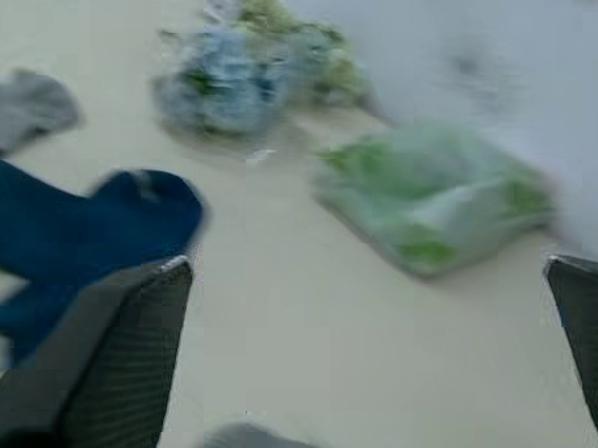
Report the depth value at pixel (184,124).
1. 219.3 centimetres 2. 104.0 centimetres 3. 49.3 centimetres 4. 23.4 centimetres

3.

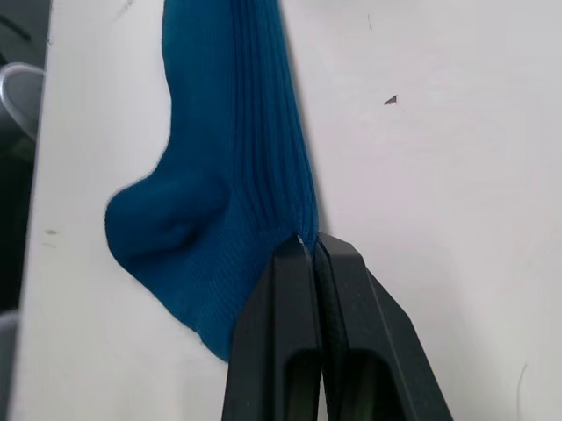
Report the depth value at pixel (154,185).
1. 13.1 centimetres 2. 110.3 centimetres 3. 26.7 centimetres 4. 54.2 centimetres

1.

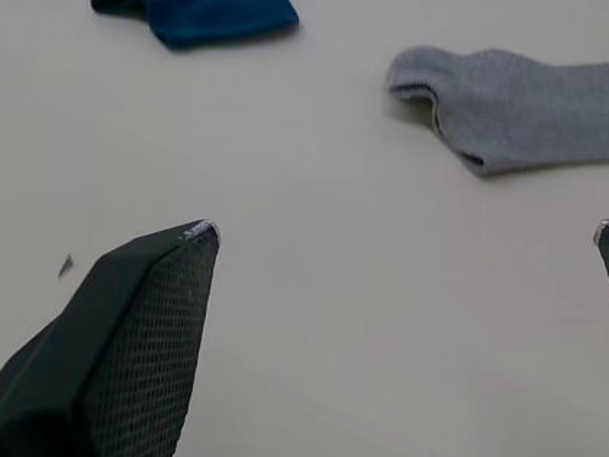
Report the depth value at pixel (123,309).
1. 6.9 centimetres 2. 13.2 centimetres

1.

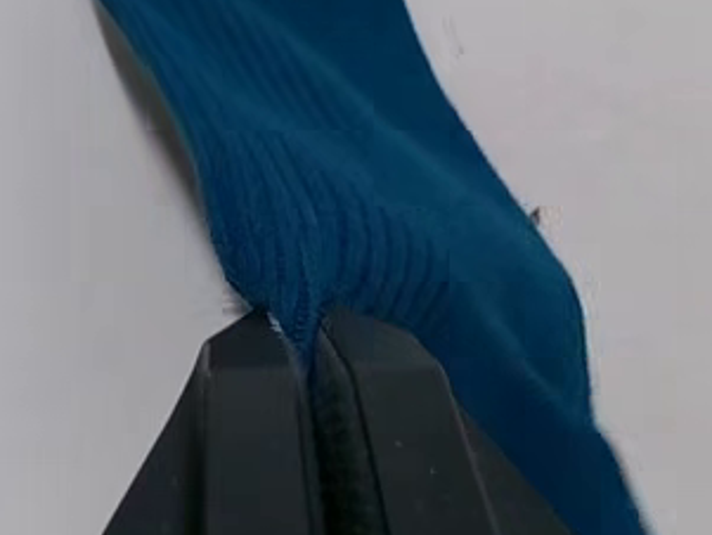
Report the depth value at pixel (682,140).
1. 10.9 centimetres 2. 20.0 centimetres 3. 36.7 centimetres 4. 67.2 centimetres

2.

